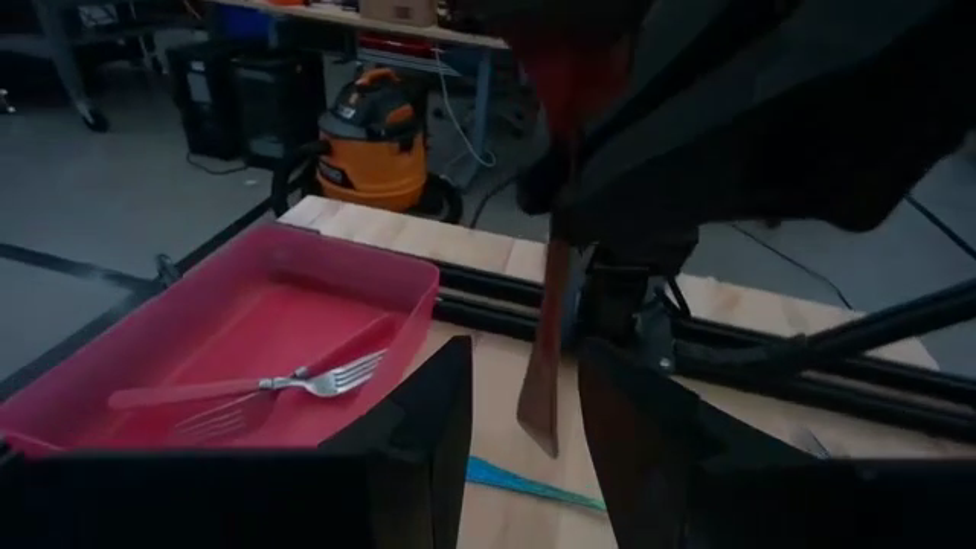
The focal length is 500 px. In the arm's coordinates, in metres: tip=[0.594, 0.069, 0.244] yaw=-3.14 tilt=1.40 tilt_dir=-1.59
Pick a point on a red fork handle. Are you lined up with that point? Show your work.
Red fork handle: pixel (130, 398)
Spot straight below the gripper: (536, 365)
Gap right in the picture ≈ -0.247 m
Gap up in the picture ≈ 0.176 m (measured parallel to the ground, though from here the point appears below the landing spot)
Picture right, in the arm's axes = (cos(yaw), sin(yaw)) = (cos(-3.14), sin(-3.14)) = (-1.000, -0.002)
Picture up, in the arm's axes = (-sin(yaw), cos(yaw)) = (0.002, -1.000)
Move = gap right × picture right + gap up × picture up = -0.247 × (-1.000, -0.002) + 0.176 × (0.002, -1.000) = (0.247, -0.176) m
Target = tip + move = (0.594, 0.069) + (0.247, -0.176) = (0.841, -0.107) m
Length of the move = √(0.247² + (-0.176)²) = 0.303 m
Lined up (within 0.02 m)? 0.303 ≥ 0.02, so no
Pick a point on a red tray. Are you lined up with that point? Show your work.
Red tray: pixel (290, 290)
Spot straight below the gripper: (536, 365)
Gap right in the picture ≈ -0.188 m
Gap up in the picture ≈ 0.335 m
Picture right, in the arm's axes = (cos(yaw), sin(yaw)) = (cos(-3.14), sin(-3.14)) = (-1.000, -0.002)
Picture up, in the arm's axes = (-sin(yaw), cos(yaw)) = (0.002, -1.000)
Move = gap right × picture right + gap up × picture up = -0.188 × (-1.000, -0.002) + 0.335 × (0.002, -1.000) = (0.189, -0.335) m
Target = tip + move = (0.594, 0.069) + (0.189, -0.335) = (0.783, -0.266) m
Length of the move = √(0.189² + (-0.335)²) = 0.385 m
Lined up (within 0.02 m)? 0.385 ≥ 0.02, so no
